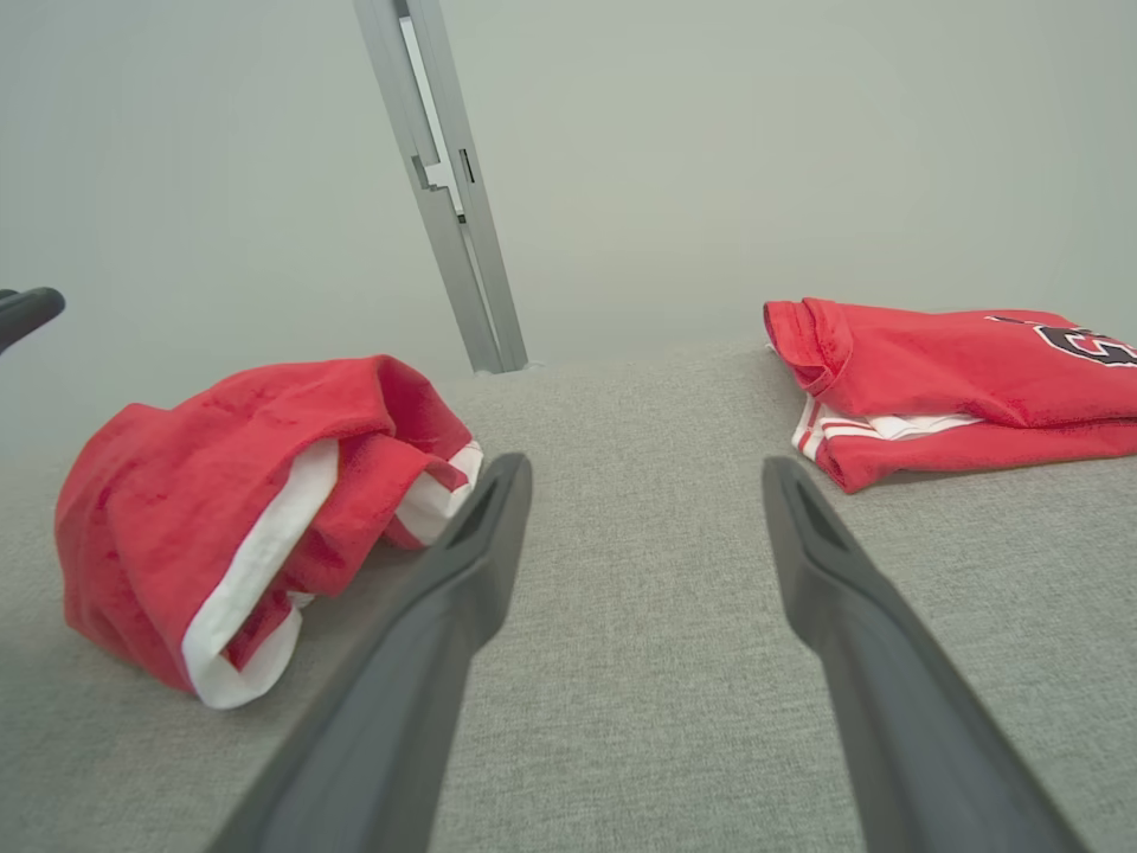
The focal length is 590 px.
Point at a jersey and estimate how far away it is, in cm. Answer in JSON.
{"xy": [969, 379], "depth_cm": 31.5}
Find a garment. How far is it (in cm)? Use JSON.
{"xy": [225, 499], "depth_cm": 19.9}
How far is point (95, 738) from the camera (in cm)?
21.7
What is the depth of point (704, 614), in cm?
22.9
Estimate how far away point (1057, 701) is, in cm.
18.5
